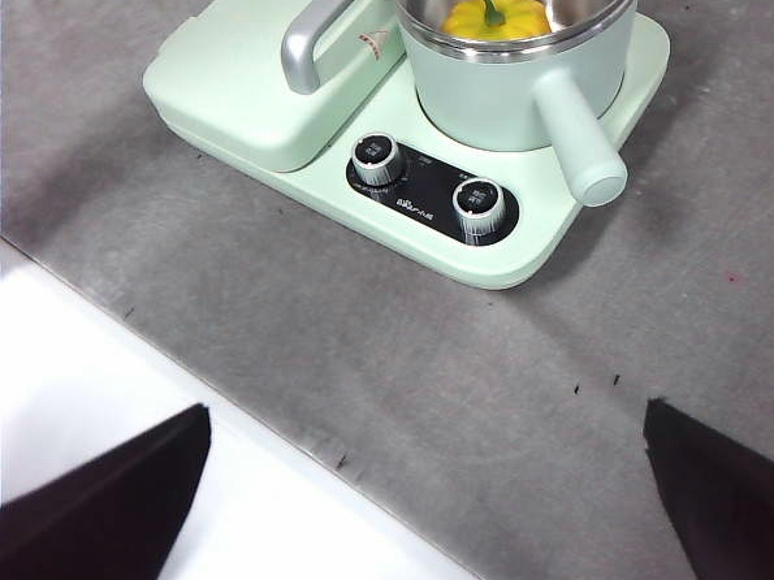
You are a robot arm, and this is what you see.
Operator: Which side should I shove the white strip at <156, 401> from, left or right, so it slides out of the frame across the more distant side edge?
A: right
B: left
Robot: B
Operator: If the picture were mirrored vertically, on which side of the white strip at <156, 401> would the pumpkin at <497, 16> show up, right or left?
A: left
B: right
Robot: B
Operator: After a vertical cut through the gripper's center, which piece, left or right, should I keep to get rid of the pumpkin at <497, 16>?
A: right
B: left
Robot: B
